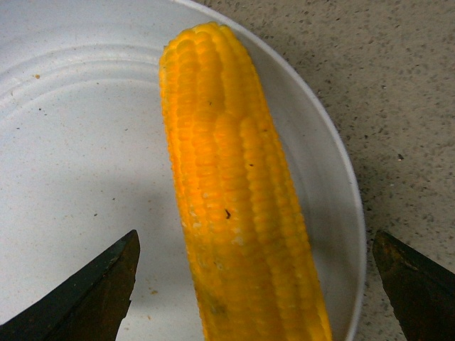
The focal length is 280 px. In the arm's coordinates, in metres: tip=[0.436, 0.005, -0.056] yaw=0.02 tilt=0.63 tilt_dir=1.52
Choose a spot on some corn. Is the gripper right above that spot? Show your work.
Corn: pixel (253, 270)
Where the gripper would land: (250, 237)
Error right in the image ≈ 0.001 m
Error up in the image ≈ -0.010 m
Image right, in the arm's axes = (cos(yaw), sin(yaw)) = (cos(0.02), sin(0.02)) = (1.000, 0.020)
Image up, in the arm's axes = (-sin(yaw), cos(yaw)) = (-0.020, 1.000)
Move = error right × image right + error up × image up = 0.001 × (1.000, 0.020) + (-0.010) × (-0.020, 1.000) = (0.001, -0.010) m
Target = tip + move = (0.436, 0.005) + (0.001, -0.010) = (0.437, -0.005) m
Length of the move = √(0.001² + (-0.010)²) = 0.010 m
Lined up (within 0.02 m)? 0.010 < 0.02, so yes
